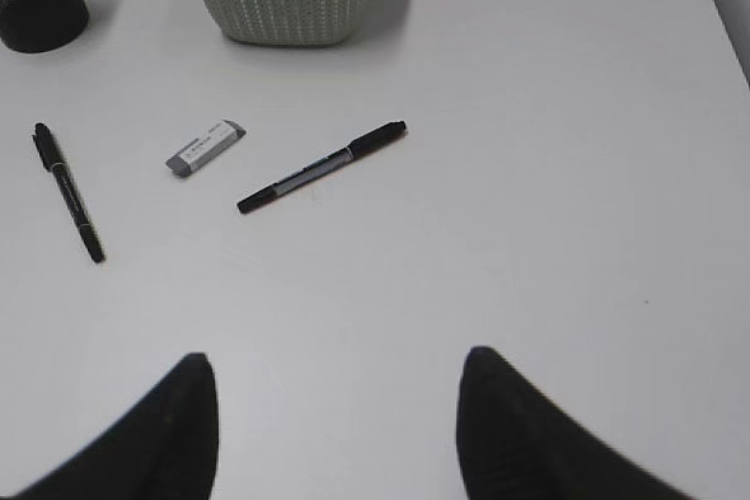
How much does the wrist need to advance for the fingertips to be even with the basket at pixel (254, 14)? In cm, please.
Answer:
43.0
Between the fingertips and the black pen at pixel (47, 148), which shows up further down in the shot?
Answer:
The fingertips
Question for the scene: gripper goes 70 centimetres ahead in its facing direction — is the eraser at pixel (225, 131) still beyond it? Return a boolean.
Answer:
False
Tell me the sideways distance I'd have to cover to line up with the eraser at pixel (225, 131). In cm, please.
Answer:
7.7 to the left
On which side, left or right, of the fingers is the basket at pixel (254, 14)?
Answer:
left
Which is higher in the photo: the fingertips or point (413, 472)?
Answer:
The fingertips
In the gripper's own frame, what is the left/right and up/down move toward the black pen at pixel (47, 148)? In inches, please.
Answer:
8.1 to the left / 1.5 down
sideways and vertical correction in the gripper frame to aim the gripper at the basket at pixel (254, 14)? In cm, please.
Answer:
5.8 to the left / 5.1 up
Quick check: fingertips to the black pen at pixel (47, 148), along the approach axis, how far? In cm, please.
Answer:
36.0
